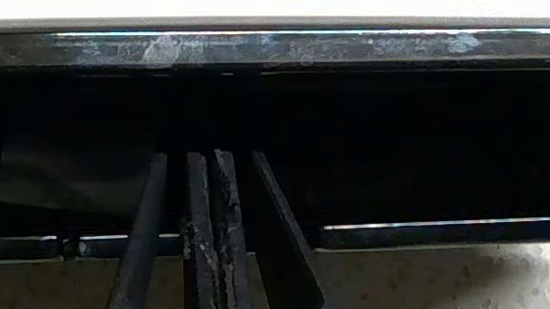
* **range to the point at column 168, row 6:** 9.6 cm
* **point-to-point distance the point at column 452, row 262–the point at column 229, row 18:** 10.6 cm
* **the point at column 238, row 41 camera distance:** 9.9 cm
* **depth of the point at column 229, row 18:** 9.8 cm
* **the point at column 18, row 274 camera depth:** 14.3 cm
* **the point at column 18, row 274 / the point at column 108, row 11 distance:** 8.2 cm
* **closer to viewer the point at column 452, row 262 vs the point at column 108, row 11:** The point at column 108, row 11
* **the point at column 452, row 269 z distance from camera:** 17.3 cm
